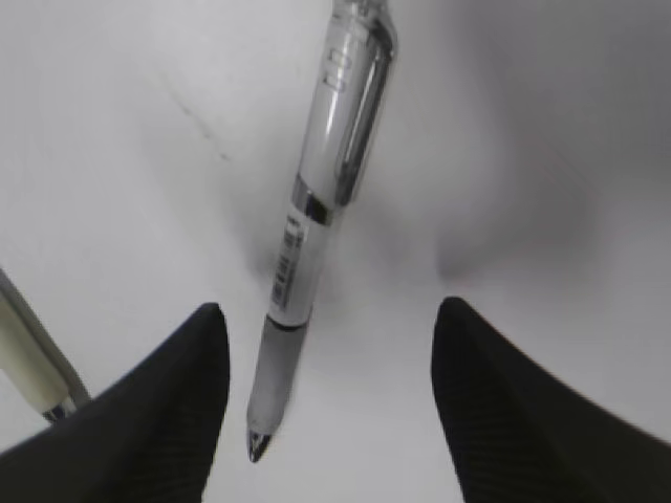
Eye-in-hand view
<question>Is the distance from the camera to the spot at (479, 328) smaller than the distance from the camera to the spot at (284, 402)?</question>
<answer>Yes</answer>
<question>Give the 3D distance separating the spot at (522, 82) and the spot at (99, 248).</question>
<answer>116 millimeters</answer>
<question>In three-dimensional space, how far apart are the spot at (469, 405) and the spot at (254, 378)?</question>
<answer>75 millimeters</answer>
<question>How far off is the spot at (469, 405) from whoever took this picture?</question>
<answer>96 millimeters</answer>
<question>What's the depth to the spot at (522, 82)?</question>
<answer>120 millimeters</answer>
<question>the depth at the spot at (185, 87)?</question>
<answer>122 millimeters</answer>
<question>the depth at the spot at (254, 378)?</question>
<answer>152 millimeters</answer>
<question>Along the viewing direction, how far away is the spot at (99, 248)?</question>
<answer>139 millimeters</answer>
